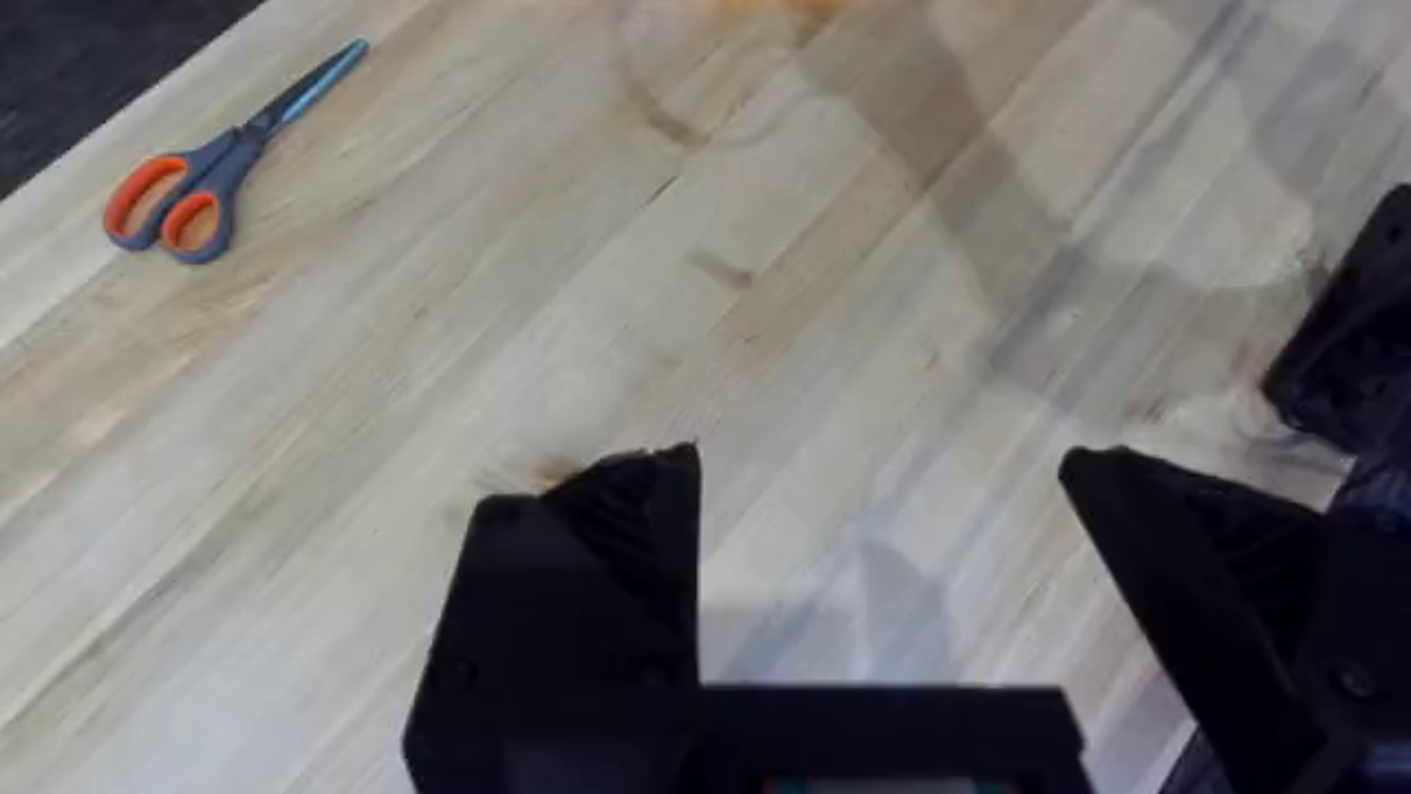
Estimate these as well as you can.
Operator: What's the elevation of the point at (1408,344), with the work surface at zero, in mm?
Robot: Its height is 18 millimetres.
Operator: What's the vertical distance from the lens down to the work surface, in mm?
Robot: The camera is at 473 millimetres.
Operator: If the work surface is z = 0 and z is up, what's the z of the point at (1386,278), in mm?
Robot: Its height is 27 millimetres.
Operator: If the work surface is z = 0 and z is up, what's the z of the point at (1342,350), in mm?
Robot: It's 15 millimetres up.
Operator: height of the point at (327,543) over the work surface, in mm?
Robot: It's 0 millimetres up.
